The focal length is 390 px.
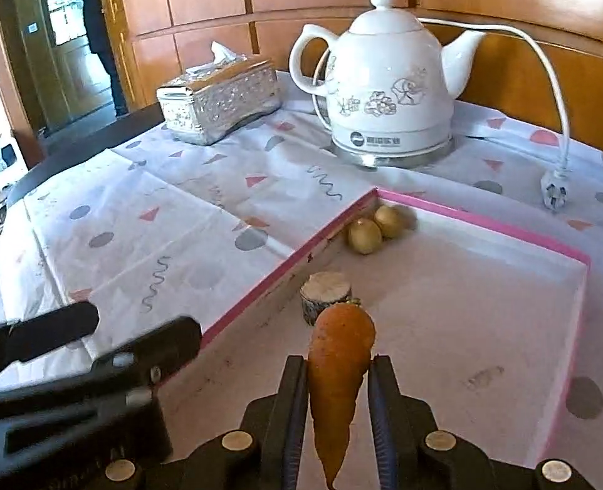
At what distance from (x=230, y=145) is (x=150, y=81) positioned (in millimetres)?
909

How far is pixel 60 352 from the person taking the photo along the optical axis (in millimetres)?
256

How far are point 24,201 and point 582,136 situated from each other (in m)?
0.830

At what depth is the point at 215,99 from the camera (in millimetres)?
529

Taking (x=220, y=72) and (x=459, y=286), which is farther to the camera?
(x=220, y=72)

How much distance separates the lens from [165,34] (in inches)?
38.12

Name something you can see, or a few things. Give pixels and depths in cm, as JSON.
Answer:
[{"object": "pink-rimmed tray", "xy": [575, 322], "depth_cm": 18.5}, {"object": "orange carrot", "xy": [340, 372], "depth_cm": 10.7}]

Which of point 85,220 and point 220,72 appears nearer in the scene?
point 85,220

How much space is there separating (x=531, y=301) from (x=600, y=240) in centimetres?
11.1

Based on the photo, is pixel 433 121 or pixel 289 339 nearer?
pixel 289 339

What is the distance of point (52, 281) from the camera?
0.334 meters

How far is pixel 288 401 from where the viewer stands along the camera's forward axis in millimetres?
91

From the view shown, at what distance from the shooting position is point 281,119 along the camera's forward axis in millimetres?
570

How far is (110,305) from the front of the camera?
293 mm

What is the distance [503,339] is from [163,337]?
194 mm

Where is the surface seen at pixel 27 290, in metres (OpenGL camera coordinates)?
(-0.295, -0.044, -0.335)

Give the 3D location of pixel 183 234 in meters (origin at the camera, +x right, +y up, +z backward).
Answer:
(-0.114, 0.011, -0.364)

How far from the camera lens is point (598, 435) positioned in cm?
14.8
